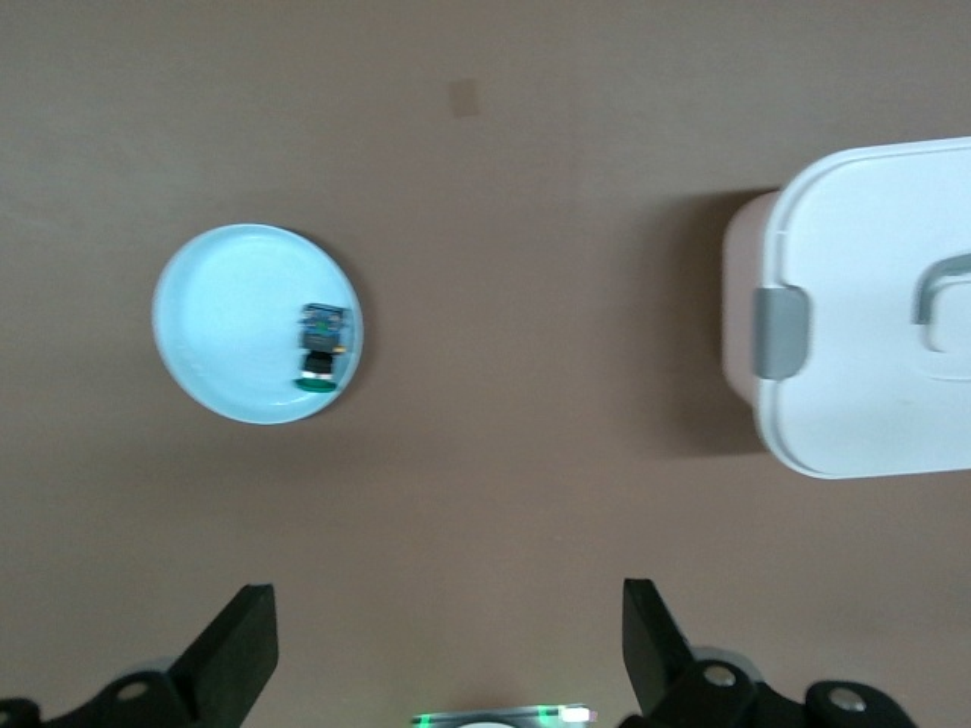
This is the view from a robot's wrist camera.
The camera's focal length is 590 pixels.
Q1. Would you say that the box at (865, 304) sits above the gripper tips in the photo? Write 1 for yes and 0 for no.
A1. 1

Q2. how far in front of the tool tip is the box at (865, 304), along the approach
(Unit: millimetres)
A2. 247

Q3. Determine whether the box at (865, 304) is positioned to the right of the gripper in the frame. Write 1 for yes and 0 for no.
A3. 1

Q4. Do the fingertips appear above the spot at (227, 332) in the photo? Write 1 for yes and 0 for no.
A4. 0

